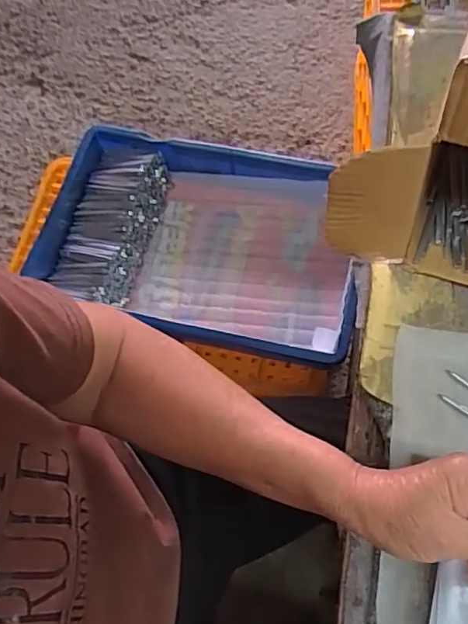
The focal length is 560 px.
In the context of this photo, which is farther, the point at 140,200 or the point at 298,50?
the point at 298,50

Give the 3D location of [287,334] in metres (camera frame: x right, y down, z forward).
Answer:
(0.072, 0.031, 0.744)

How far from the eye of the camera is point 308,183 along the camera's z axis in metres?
0.787

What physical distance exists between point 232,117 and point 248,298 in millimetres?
589

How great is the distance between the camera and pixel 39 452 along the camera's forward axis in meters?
0.288

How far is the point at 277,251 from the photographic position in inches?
31.04

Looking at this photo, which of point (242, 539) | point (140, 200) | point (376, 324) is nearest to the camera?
point (376, 324)

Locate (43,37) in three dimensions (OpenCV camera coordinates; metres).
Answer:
(-0.408, -0.589, 1.299)

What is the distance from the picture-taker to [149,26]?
1.312 metres

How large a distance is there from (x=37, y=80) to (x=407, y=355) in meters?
1.103

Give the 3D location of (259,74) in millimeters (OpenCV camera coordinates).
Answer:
(59, -515, 1266)

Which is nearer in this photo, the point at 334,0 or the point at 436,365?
the point at 436,365

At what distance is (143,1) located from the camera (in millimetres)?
1345

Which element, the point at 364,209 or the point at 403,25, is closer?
the point at 364,209

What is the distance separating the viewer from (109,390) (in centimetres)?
36.0

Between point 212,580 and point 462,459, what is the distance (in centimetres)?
29.8

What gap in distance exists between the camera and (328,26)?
4.293ft

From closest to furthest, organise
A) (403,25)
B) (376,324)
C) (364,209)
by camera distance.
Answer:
(364,209) < (376,324) < (403,25)

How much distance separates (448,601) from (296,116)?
3.487ft

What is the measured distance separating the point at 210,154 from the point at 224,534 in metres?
0.507

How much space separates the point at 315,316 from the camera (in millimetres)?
746

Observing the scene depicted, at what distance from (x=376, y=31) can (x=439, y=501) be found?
0.508 metres

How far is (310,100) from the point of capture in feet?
3.999
